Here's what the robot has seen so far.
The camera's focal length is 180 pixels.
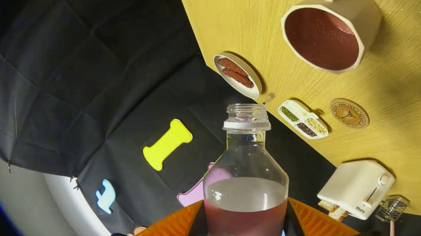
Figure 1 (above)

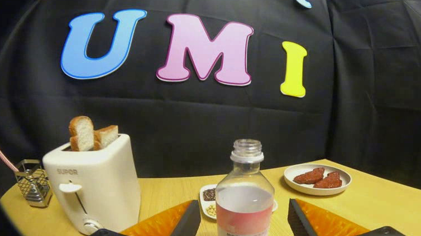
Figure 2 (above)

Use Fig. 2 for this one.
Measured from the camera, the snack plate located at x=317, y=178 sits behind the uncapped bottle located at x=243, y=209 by 282 mm.
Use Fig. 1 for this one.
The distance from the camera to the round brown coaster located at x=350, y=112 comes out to 293 mm.
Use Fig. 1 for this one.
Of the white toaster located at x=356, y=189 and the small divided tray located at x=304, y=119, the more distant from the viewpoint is the small divided tray.
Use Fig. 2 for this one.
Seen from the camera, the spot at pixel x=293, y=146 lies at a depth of 780 mm.
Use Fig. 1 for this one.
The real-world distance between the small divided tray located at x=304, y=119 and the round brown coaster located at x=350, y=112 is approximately 170 mm.
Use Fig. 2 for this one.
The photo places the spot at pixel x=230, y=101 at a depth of 641 mm.
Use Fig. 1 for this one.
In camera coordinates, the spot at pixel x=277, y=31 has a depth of 307 mm.
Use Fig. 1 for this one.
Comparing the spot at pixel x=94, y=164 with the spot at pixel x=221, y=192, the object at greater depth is the spot at pixel x=94, y=164.
